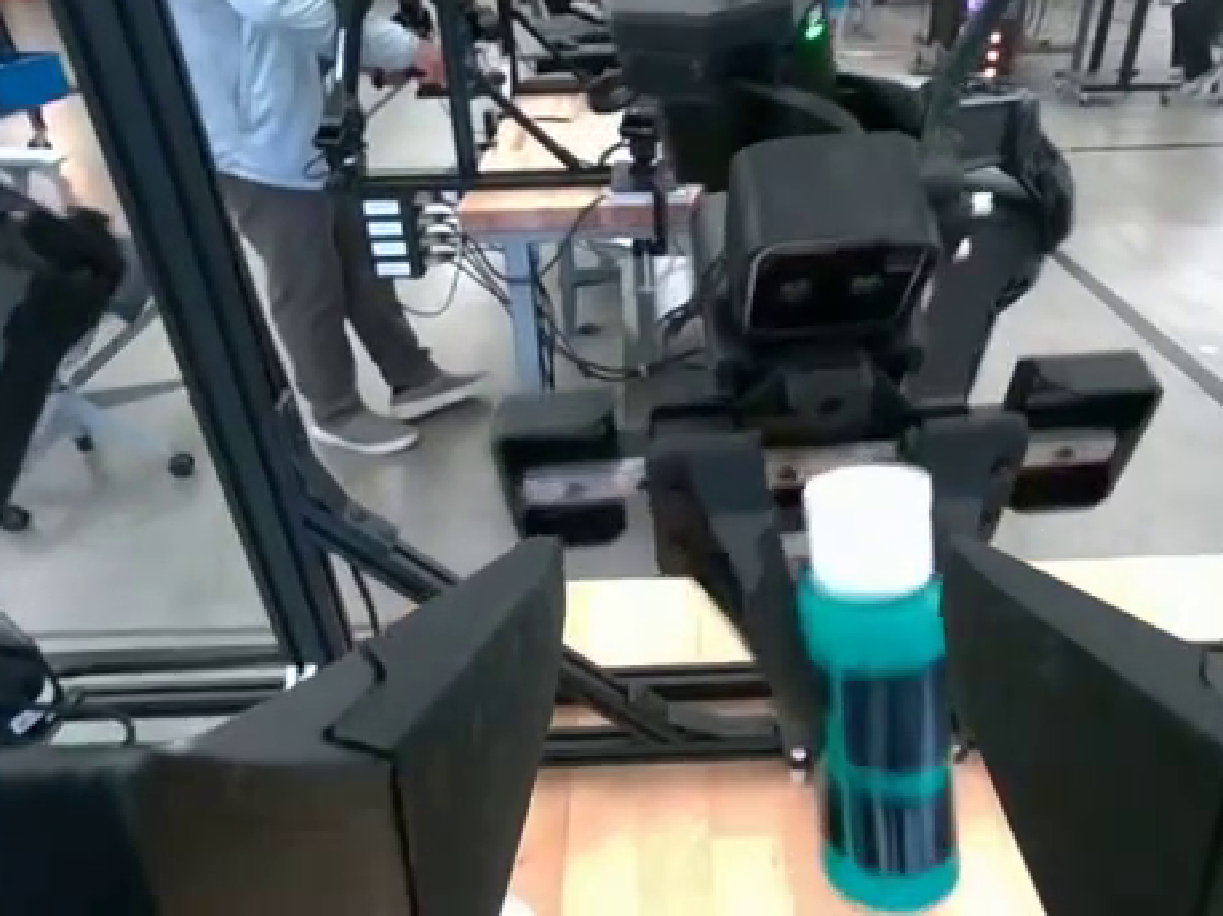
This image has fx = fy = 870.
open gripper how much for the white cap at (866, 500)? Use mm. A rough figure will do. Around 26 millimetres
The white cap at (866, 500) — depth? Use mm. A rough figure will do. Around 184 millimetres
